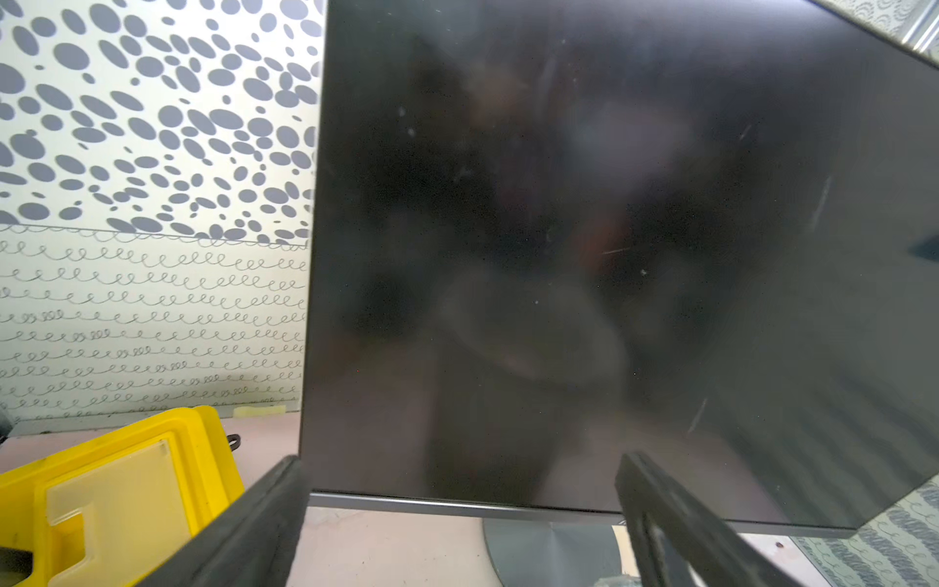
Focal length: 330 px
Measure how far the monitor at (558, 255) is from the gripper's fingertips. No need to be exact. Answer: 116 millimetres
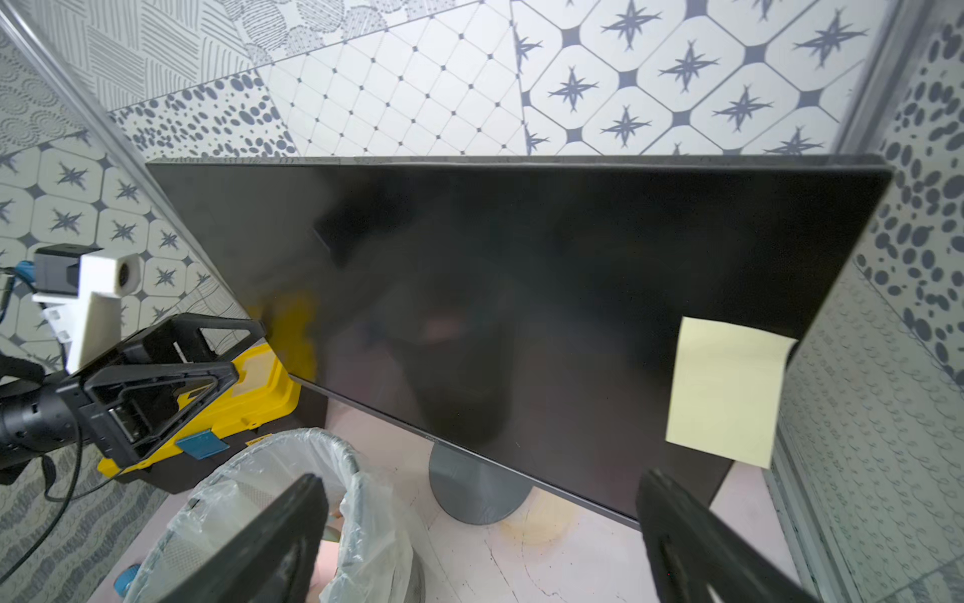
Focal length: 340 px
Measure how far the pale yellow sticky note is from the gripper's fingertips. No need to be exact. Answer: 177 millimetres
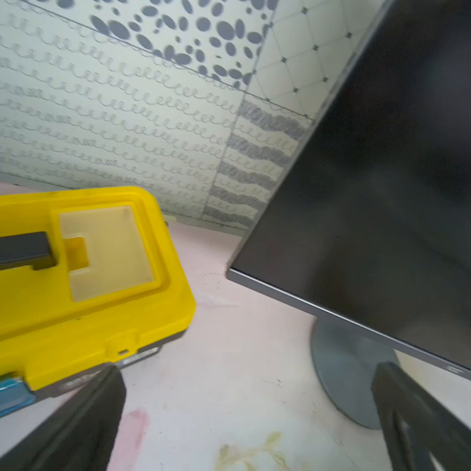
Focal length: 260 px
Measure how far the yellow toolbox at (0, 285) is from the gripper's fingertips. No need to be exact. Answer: 226 millimetres
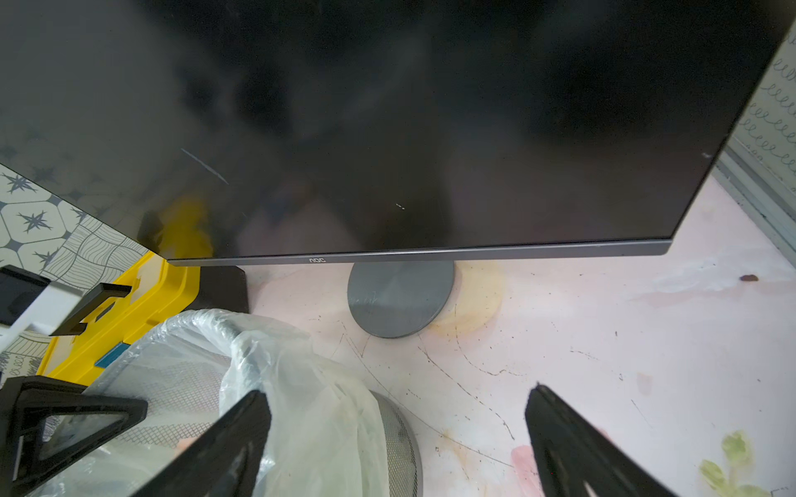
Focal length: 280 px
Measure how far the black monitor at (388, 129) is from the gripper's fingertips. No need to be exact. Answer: 133 millimetres
